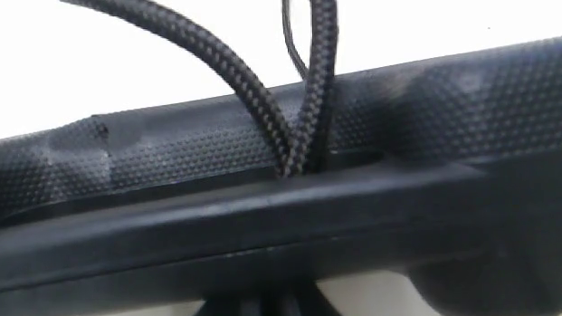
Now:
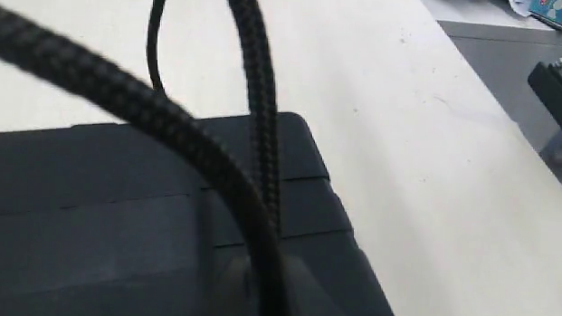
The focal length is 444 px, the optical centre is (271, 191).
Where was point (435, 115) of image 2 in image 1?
out of view
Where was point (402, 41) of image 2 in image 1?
out of view
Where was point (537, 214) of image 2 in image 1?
out of view
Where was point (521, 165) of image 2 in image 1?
out of view
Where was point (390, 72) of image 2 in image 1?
out of view
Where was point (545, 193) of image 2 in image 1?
out of view
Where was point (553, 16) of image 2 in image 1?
out of view
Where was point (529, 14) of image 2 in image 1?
out of view
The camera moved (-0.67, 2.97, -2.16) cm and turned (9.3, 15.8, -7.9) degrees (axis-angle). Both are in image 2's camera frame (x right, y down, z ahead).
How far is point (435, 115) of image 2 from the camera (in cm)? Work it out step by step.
Match in image 1: out of view, so can't triangulate
Depth: about 41.0 cm
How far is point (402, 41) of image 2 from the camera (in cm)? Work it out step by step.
Match in image 1: out of view, so can't triangulate
Depth: about 48.5 cm
